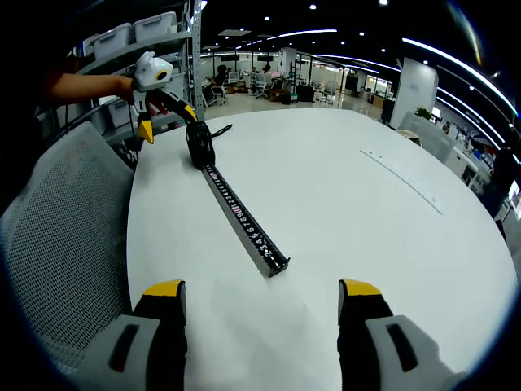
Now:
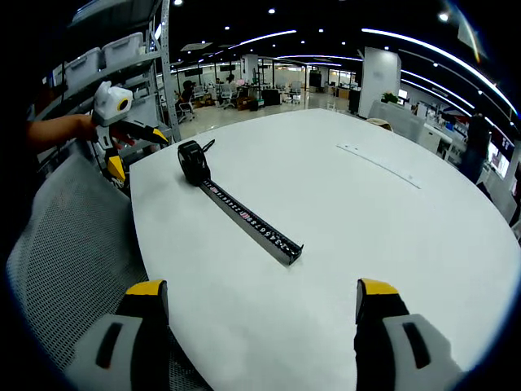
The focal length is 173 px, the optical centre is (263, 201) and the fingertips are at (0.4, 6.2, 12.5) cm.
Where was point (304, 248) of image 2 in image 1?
[291, 261]
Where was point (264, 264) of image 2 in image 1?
[245, 270]
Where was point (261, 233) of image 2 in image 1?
[248, 233]
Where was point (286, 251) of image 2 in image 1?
[269, 260]
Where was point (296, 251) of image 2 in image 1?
[280, 263]
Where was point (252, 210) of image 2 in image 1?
[245, 205]
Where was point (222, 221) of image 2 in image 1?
[214, 212]
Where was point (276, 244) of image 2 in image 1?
[260, 250]
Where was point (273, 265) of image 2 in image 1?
[253, 274]
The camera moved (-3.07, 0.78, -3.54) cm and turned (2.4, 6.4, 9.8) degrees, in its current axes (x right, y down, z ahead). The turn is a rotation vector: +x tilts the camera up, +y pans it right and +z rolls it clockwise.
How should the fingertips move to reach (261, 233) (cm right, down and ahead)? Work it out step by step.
In image 1: (248, 233)
Lens distortion: small
With the camera's turn undone = (248, 233) rotated by (-2.4, -6.4, -9.8) degrees = (235, 245)
Parallax in x = 235 − 261 = -26 px
Pixels from centre = 235 − 263 = -28 px
Depth = (focal length × move right − pixels from centre × move ahead) ÷ parallax = (173 × (-3.07) − (-28) × (-3.54)) ÷ (-26) = (-531.11 − 99.12) ÷ (-26) = -630.23 ÷ (-26) = 24.2 cm
Right of the camera = (x − centre x) × depth ÷ focal length = (261 − 263) × 24.2 ÷ 173 = -0.3 cm
Down from the camera = (y − centre y) × depth ÷ focal length = (233 − 201) × 24.2 ÷ 173 = 4.5 cm
Offset = (right, down, depth) − fingertips = (-0.3, 4.5, 24.2) − (0.4, 6.2, 12.5) = (-0.7, -1.7, 11.7) cm
Between the fingers? no
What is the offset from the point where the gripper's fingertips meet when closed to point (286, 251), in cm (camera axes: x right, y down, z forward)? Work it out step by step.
In image 1: (269, 260)
Lens distortion: small
With the camera's turn undone = (269, 260) rotated by (-2.4, -6.4, -9.8) degrees = (260, 268)
Parallax in x = 260 − 286 = -26 px
Pixels from centre = 260 − 263 = -3 px
Depth = (focal length × move right − pixels from centre × move ahead) ÷ parallax = (173 × (-3.07) − (-3) × (-3.54)) ÷ (-26) = (-531.11 − 10.62) ÷ (-26) = -541.73 ÷ (-26) = 20.8 cm
Right of the camera ≈ 2.8 cm
Down from the camera ≈ 6.2 cm
Offset = (right, down, depth) − fingertips = (2.8, 6.2, 20.8) − (0.4, 6.2, 12.5) = (2.4, 0.0, 8.3) cm
Between the fingers? no
